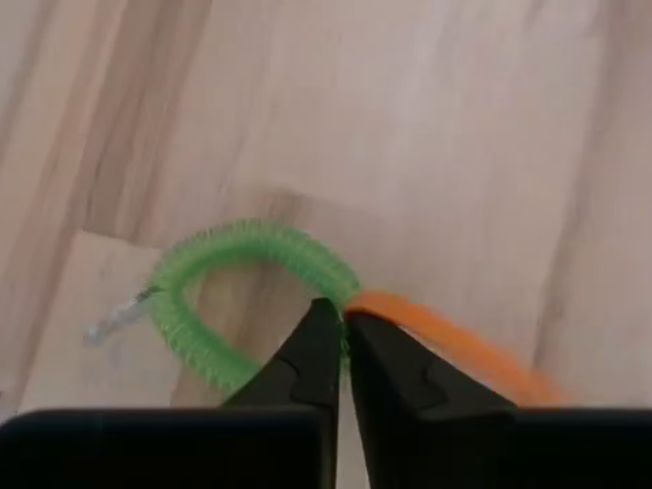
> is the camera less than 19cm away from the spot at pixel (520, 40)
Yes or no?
Yes
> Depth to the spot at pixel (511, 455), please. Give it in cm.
4cm
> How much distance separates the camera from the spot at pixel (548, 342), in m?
0.12m
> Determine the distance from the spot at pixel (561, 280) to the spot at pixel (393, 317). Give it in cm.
5cm
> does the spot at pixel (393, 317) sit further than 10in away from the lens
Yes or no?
No
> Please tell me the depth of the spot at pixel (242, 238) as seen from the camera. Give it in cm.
12cm
